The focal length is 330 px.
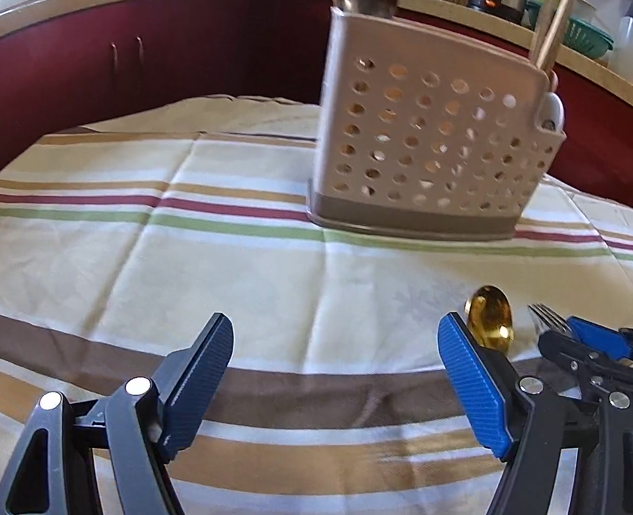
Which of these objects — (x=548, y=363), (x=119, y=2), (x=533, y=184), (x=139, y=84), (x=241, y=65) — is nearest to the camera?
(x=548, y=363)

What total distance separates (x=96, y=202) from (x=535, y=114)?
1.095 ft

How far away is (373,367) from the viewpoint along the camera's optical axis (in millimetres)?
166

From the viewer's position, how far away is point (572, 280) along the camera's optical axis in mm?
229

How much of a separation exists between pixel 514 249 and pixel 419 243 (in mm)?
92

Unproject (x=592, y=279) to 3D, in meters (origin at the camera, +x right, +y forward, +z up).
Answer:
(0.255, 0.231, -0.026)

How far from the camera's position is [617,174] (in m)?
0.465

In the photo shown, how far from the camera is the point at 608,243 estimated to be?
27.9 cm

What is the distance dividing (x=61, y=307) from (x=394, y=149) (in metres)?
0.232

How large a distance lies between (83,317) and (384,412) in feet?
0.573

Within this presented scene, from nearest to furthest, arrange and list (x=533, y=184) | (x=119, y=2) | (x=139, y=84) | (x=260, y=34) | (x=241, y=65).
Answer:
(x=533, y=184) < (x=119, y=2) < (x=139, y=84) < (x=260, y=34) < (x=241, y=65)

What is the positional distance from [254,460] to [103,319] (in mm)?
114

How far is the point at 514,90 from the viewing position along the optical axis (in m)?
0.157

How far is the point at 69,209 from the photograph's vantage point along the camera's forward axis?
0.717ft

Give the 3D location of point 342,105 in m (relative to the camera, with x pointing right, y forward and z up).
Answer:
(0.014, 0.178, 0.088)

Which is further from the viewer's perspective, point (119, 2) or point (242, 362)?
point (119, 2)

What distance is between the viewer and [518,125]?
17.6 centimetres

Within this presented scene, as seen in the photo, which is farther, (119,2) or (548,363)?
(119,2)

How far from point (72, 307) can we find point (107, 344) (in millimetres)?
40

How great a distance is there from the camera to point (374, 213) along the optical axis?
23.2 cm

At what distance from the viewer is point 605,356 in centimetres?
12.7

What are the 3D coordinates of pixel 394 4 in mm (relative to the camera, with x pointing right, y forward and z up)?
(46, 158, 155)

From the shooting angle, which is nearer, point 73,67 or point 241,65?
point 73,67
